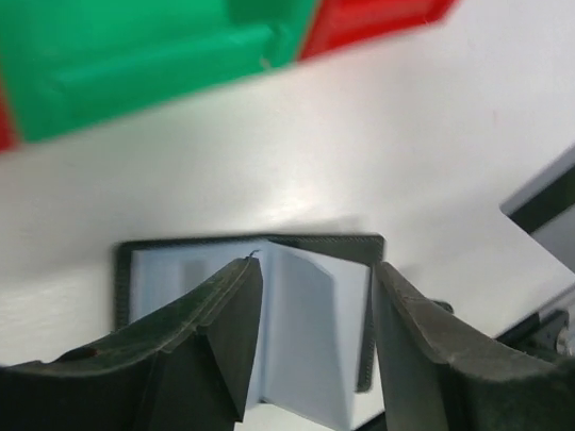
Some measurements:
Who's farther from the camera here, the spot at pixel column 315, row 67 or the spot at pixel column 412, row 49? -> The spot at pixel column 412, row 49.
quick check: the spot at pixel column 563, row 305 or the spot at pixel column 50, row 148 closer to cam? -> The spot at pixel column 50, row 148.
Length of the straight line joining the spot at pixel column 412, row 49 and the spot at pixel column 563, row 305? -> Around 0.377 m.
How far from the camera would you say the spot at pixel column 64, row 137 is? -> Around 0.204 m.
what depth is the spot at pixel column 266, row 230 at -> Around 0.267 m.
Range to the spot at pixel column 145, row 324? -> Around 0.094 m.
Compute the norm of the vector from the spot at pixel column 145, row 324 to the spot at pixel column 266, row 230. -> Around 0.175 m.
